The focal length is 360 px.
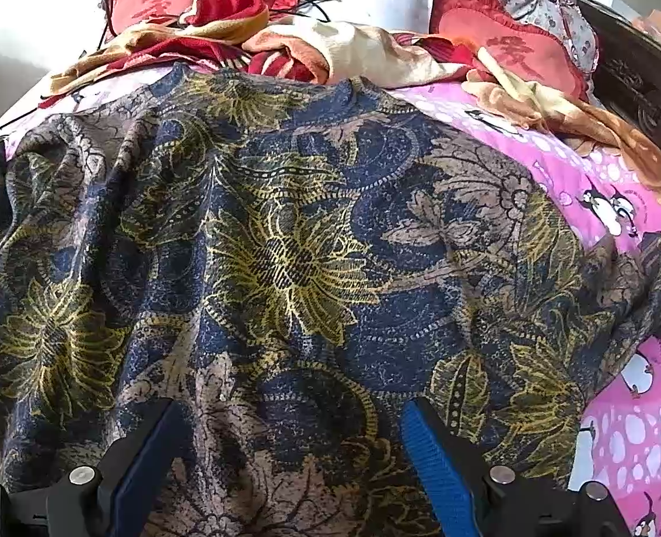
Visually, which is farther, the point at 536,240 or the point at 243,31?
the point at 243,31

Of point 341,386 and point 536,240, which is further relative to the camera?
point 536,240

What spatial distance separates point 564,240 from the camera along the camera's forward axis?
0.602 feet

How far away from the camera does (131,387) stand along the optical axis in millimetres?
139

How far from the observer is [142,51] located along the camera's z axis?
0.867 ft

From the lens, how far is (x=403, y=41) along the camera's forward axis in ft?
1.240

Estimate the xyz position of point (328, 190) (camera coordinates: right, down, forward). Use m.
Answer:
(-0.001, -0.045, 0.202)

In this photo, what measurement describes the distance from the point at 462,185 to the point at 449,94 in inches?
7.13

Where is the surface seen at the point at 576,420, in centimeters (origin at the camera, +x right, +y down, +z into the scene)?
(12.8, 7.1, 13.9)

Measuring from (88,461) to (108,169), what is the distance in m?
0.167

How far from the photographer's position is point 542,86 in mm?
384

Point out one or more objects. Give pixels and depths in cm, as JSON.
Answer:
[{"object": "shirt", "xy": [292, 278], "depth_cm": 17.6}]

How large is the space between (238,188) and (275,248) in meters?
0.045

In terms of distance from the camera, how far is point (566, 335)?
0.157m

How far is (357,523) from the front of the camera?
0.109m

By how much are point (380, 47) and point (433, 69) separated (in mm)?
62

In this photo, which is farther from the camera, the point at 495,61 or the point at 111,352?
the point at 495,61

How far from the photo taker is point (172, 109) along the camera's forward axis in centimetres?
21.0
